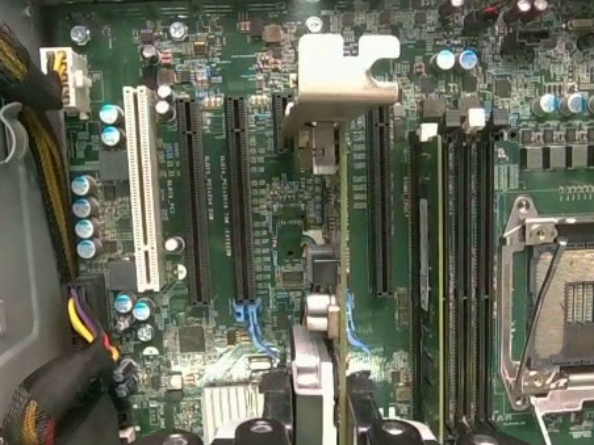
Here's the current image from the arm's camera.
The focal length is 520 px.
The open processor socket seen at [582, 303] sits 245 mm from the camera.
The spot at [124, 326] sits 222 mm from the camera.
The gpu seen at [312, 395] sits 131 mm from the camera.
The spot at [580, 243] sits 239 mm from the camera.
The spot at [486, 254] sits 237 mm from the camera.
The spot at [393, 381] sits 242 mm from the camera.
